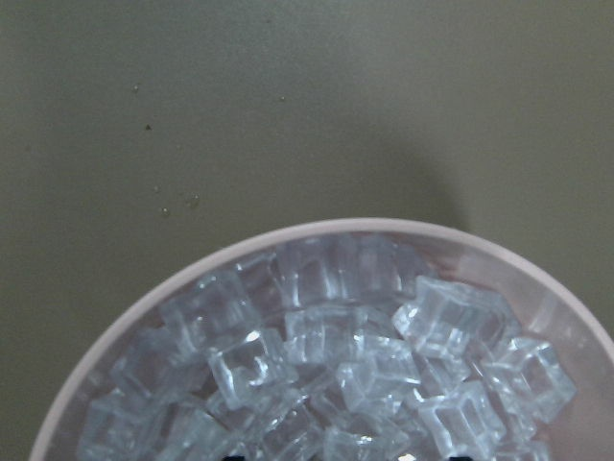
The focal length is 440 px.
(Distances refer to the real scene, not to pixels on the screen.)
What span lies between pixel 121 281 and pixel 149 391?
0.077m

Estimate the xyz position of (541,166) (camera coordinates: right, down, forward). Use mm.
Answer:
(121, -32, 230)

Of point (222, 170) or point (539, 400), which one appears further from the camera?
point (222, 170)

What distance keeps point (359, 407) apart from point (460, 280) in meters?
0.064

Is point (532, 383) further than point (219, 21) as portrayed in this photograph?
No

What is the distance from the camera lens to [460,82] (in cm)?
22.0

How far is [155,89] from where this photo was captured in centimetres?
20.6

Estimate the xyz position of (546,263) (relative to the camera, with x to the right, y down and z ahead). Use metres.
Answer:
(0.128, 0.019, 0.238)

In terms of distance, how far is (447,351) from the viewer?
0.563 feet

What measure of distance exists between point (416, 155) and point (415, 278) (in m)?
0.081

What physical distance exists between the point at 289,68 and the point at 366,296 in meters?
0.115

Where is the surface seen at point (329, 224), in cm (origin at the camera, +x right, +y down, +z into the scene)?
(1.1, -0.2, 22.2)

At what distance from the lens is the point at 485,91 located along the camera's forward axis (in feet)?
0.728

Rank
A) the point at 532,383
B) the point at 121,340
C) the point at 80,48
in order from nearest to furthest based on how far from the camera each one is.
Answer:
the point at 121,340 → the point at 532,383 → the point at 80,48

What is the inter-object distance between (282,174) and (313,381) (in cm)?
9.8

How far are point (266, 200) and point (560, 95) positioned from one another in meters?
0.159

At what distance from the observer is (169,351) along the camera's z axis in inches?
6.09

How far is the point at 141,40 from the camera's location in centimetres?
20.3

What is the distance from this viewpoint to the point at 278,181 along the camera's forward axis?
218mm

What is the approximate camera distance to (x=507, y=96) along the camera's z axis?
0.733ft

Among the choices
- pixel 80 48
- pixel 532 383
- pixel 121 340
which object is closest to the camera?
pixel 121 340

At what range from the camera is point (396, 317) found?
169mm

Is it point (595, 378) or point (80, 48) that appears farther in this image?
point (80, 48)
